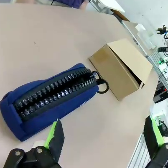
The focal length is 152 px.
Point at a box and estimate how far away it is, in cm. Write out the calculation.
Location: (121, 68)
Opposite edges: (107, 43), (139, 89)
Span in the image = sqrt((139 - 107)**2 + (89 - 43)**2) = 56 px
Real span ~ 18.1 cm
Distance = focal length * real span / span in the image = 152 * 18.1 / 56 = 49.1 cm
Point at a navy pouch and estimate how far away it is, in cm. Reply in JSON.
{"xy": [52, 100], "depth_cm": 22.4}
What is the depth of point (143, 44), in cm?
205.1
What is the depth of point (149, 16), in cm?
300.6
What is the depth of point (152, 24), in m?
3.034
